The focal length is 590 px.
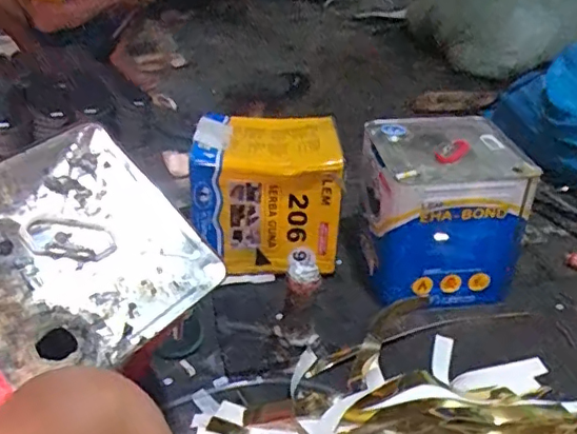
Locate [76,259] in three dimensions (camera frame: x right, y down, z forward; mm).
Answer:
(-206, 41, 569)

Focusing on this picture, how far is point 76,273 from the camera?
1.848 ft

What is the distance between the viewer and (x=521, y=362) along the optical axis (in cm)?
90.7

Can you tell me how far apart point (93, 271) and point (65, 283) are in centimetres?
2.9

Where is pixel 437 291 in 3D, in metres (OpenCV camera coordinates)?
(0.250, 0.125, 0.984)

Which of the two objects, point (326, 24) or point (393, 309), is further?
point (326, 24)

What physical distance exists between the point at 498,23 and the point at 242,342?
1618 millimetres

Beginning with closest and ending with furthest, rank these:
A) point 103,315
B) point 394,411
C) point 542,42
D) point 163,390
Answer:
point 103,315 < point 394,411 < point 163,390 < point 542,42

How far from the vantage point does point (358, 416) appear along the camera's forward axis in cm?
75.4

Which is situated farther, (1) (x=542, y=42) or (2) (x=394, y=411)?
(1) (x=542, y=42)

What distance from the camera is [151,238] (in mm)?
616

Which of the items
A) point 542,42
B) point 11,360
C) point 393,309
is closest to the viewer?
point 11,360

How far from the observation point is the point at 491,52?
205.0 cm

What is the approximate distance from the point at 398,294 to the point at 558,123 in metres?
0.63

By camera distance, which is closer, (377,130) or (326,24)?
(377,130)

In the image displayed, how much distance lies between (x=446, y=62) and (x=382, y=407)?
1596mm

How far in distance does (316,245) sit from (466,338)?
28.9 cm

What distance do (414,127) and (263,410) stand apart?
21.19 inches

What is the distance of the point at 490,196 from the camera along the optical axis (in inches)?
35.29

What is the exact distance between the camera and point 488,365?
0.91 metres

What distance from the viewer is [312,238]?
39.61 inches

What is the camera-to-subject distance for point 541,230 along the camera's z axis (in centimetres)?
124.8

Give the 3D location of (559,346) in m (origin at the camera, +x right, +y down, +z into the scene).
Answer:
(0.429, 0.204, 0.928)
